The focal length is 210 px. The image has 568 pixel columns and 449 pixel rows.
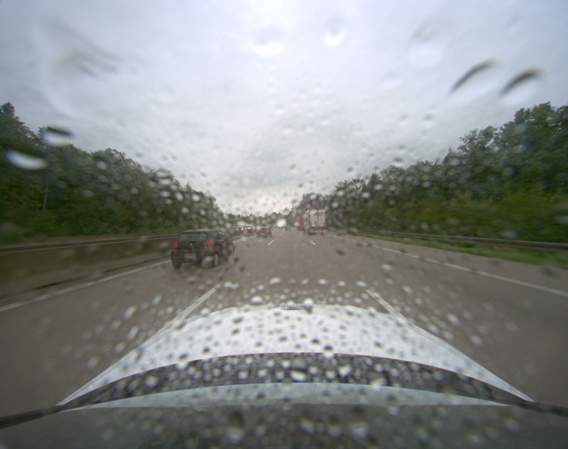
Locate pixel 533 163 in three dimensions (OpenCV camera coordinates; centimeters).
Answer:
(3382, -808, 2932)

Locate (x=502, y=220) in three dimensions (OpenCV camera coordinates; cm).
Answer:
(1339, -19, 1329)

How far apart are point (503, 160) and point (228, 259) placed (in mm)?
42219

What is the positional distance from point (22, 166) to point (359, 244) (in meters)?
69.0

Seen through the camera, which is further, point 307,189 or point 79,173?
point 79,173

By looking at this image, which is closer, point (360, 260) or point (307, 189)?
point (360, 260)

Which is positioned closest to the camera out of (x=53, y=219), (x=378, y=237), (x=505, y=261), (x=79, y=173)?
(x=505, y=261)

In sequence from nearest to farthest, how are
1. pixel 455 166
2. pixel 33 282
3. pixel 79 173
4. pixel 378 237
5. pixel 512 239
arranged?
pixel 33 282 < pixel 512 239 < pixel 378 237 < pixel 455 166 < pixel 79 173

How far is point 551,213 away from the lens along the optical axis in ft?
36.5

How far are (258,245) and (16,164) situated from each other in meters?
67.5

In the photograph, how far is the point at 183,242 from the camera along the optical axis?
6.18 m

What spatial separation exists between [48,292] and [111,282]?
1192 millimetres

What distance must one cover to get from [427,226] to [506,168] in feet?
86.9

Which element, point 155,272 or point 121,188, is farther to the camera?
point 121,188

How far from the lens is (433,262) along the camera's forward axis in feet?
26.6

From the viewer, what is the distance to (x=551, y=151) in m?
29.8

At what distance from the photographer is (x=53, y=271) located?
5962 mm

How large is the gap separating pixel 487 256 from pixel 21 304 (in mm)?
14969

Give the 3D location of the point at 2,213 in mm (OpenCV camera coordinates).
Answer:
(-50416, -1694, 37466)

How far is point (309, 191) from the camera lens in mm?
31424

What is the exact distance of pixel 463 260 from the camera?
837cm

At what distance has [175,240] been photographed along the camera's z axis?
6082mm

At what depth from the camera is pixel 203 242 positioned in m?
6.53
